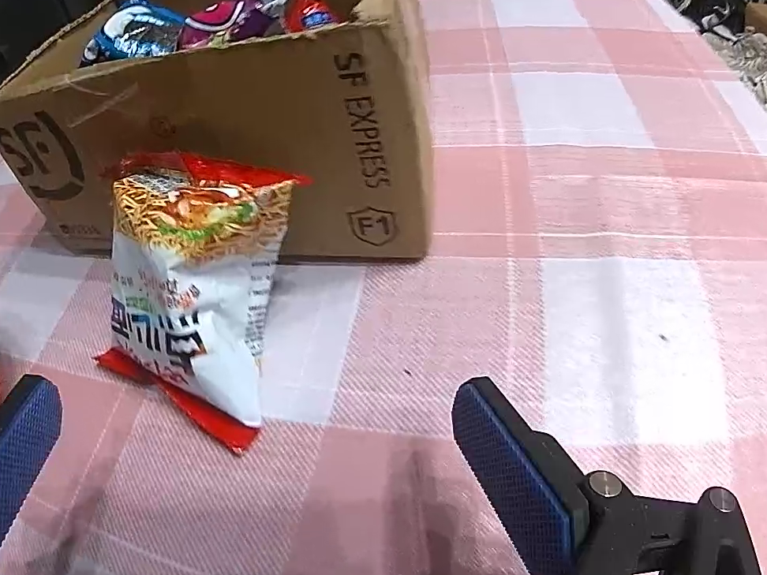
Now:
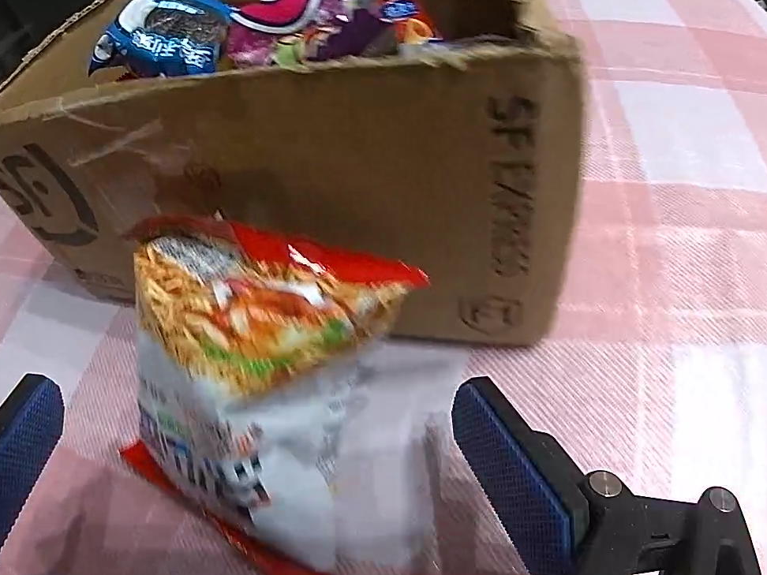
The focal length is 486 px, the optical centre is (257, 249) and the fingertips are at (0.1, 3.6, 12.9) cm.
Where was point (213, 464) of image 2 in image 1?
[164, 318]
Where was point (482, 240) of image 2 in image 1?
[352, 159]
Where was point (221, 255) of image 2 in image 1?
[174, 181]
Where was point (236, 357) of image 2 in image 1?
[180, 230]
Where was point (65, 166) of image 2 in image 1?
[64, 127]
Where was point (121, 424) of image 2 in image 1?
[97, 342]
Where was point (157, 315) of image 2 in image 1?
[129, 216]
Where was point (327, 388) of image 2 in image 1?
[248, 273]
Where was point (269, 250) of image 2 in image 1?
[206, 173]
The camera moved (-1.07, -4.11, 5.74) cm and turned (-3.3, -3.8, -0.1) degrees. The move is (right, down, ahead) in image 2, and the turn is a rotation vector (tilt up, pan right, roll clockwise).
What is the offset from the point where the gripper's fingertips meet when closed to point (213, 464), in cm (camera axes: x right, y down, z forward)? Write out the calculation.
Same point in image 1: (164, 318)
Lens distortion: too large to triangulate
Depth by eye: about 11.8 cm
Right of the camera: about -1.2 cm
Down from the camera: about 5.7 cm
From the fingertips = (right, down, depth) - fingertips = (-1.2, 5.7, 11.8) - (0.1, 3.6, 12.9) = (-1.3, 2.1, -1.1) cm
Would closing now pinch that exact spot? maybe
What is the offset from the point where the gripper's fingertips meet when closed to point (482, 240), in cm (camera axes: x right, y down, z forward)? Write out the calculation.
Same point in image 1: (352, 159)
Lens distortion: large, but it mostly cancels out here
Without the rotation = (352, 159) rotated by (3.3, 3.8, 0.1) degrees = (388, 128)
Parallax in y = 128 - 240 = -112 px
Pixels from centre = 128 - 249 = -121 px
Depth = (focal length * move down - pixels from centre * move ahead) / parallax = (486 * (-4.11) - (-121) * 5.74) / (-112) = (-1997.46 - (-694.54)) / (-112) = -1302.92 / (-112) = 11.6 cm
Right of the camera: about 5.8 cm
Down from the camera: about -0.2 cm
From the fingertips = (right, down, depth) - fingertips = (5.8, -0.2, 11.6) - (0.1, 3.6, 12.9) = (5.7, -3.8, -1.3) cm
Would closing now pinch that exact spot? no
